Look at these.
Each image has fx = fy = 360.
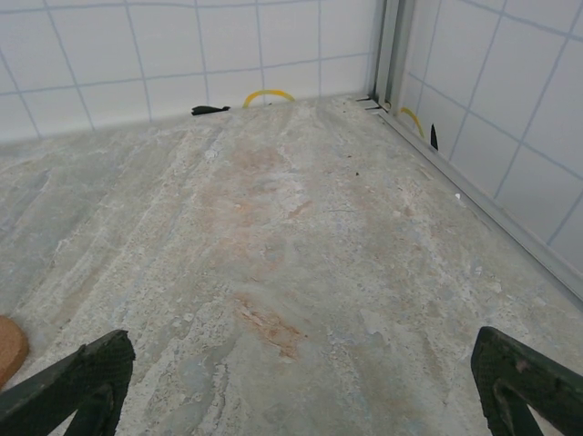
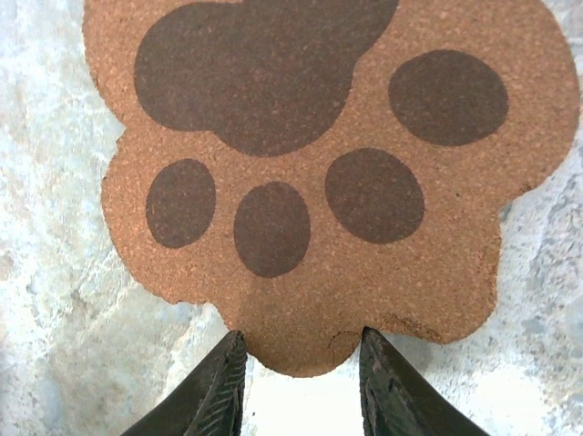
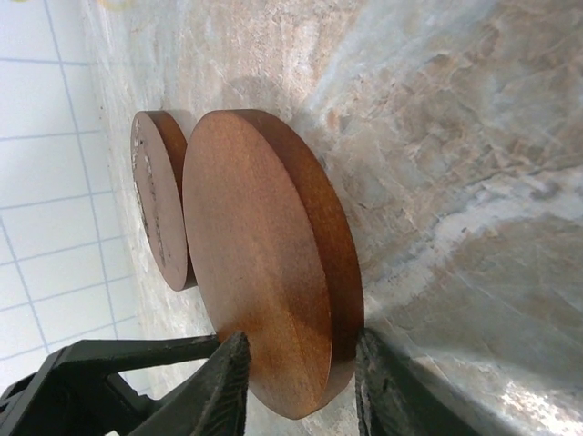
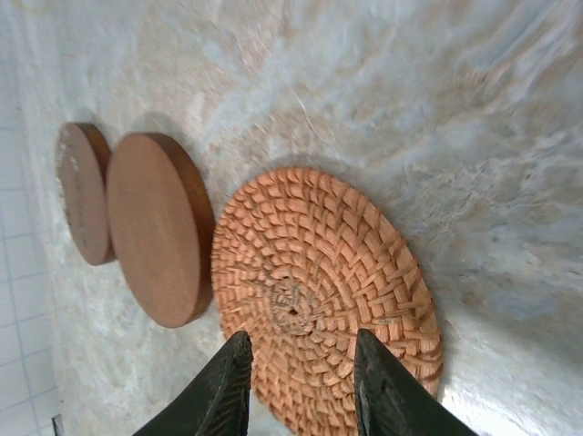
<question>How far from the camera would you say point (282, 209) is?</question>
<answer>12.9 cm</answer>
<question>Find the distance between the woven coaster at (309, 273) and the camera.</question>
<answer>12.6 cm</answer>
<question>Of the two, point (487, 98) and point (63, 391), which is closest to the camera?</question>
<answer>point (487, 98)</answer>
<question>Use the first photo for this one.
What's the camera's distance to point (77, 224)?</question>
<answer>28.1 cm</answer>
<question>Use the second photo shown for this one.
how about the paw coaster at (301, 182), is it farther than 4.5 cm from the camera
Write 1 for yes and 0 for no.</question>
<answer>1</answer>
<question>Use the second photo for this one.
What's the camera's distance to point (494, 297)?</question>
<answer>8.1 cm</answer>
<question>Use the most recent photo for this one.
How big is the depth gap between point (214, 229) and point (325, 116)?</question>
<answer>5.2 cm</answer>
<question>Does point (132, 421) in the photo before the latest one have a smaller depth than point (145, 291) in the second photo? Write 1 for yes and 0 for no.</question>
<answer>0</answer>
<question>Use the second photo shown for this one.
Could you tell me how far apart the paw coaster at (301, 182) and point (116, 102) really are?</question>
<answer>5.5 cm</answer>
